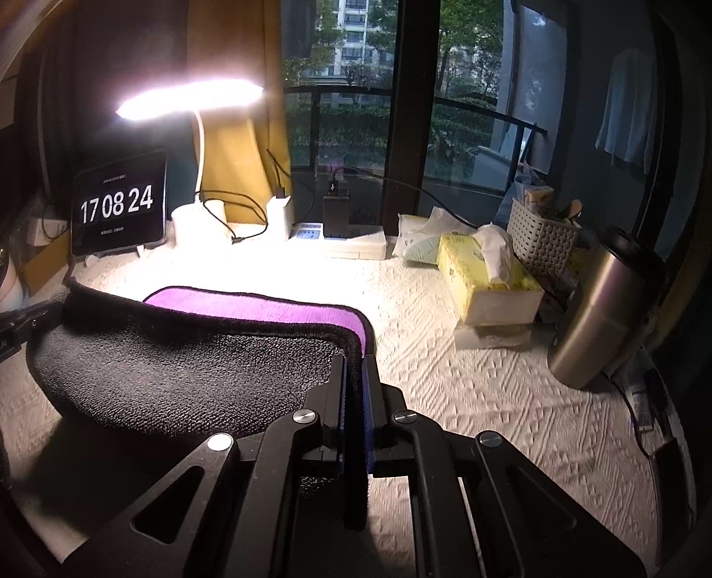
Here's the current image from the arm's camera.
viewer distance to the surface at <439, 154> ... 86.0 inches.
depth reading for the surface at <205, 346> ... 6.0 inches.
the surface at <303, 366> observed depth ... 5.2 inches.
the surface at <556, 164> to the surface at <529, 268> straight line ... 76.9 inches.
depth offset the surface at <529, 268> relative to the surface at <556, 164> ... -44.9 inches.
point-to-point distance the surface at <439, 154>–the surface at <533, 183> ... 86.3 inches.
